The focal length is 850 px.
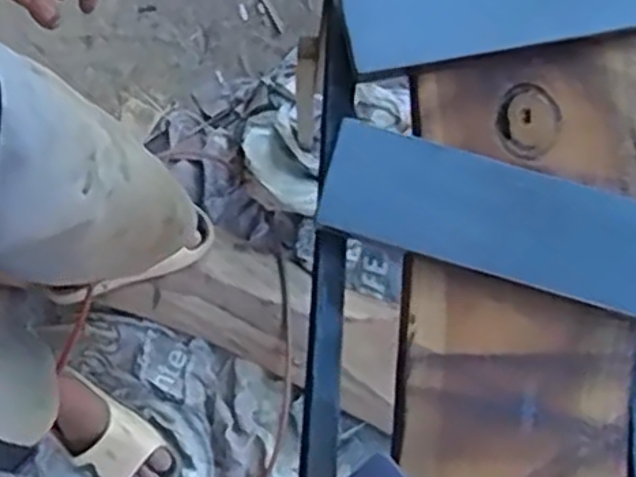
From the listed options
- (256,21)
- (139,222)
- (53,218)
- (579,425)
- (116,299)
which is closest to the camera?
(579,425)

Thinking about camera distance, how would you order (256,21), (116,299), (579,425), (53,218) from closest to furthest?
(579,425) → (53,218) → (116,299) → (256,21)

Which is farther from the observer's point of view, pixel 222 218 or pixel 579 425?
pixel 222 218

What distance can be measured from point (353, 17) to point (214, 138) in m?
0.81

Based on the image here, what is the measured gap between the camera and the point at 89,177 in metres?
0.68

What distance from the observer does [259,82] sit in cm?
141.8

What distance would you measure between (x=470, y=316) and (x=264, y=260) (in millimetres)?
788

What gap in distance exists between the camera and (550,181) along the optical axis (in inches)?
23.48

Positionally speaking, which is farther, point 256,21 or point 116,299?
point 256,21

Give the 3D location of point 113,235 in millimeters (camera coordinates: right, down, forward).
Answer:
(-179, -3, 740)

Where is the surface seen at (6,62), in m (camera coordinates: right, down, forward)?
(-0.223, -0.126, 0.595)

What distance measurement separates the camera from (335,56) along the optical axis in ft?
2.08

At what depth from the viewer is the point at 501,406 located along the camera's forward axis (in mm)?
584

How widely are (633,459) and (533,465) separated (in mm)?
74

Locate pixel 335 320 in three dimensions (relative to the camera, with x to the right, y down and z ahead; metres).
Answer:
(0.012, 0.058, 0.604)

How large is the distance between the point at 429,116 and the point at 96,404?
0.84 m

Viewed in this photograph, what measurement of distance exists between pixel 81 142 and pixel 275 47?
2.812ft

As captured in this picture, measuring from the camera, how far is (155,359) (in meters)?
1.34

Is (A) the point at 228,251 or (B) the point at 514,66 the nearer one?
(B) the point at 514,66

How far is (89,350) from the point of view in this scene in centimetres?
133.7

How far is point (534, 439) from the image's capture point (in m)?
0.58

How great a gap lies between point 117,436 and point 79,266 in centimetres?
53.6

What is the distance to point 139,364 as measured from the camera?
52.61 inches
